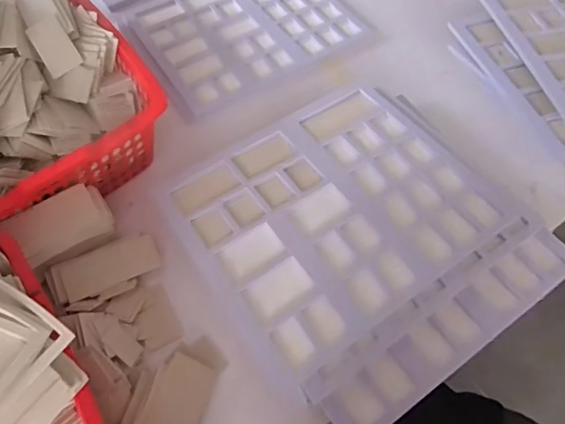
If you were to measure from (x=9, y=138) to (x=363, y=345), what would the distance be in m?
0.553

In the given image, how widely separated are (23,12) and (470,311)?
2.651 ft

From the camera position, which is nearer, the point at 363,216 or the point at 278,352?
the point at 278,352

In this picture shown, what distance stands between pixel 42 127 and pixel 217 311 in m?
0.361

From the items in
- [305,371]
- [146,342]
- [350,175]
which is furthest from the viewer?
[350,175]

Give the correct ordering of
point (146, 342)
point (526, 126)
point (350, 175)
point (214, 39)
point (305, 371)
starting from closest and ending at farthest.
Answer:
point (305, 371) < point (146, 342) < point (350, 175) < point (526, 126) < point (214, 39)

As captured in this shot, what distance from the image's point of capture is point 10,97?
2.177 feet

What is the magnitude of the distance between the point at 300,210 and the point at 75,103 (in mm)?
389

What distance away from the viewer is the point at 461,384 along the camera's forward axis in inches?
54.81

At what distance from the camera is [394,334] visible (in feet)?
2.178

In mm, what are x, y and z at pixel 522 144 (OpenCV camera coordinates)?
(410, -119, 869)

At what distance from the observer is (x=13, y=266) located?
22.53 inches

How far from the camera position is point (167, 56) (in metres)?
0.962

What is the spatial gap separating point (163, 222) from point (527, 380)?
45.91 inches

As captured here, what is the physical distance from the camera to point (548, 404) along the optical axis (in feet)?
4.622

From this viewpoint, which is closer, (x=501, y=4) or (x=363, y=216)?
(x=363, y=216)

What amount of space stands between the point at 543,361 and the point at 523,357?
0.184 feet

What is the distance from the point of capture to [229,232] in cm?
70.8

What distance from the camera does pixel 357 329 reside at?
0.652 meters

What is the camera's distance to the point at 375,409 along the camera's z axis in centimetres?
63.8

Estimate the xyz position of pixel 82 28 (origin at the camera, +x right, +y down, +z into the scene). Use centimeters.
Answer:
(-32.4, -29.7, 75.1)

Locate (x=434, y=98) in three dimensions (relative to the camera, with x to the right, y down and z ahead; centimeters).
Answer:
(29.1, -22.1, 95.3)

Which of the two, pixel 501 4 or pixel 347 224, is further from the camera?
pixel 501 4
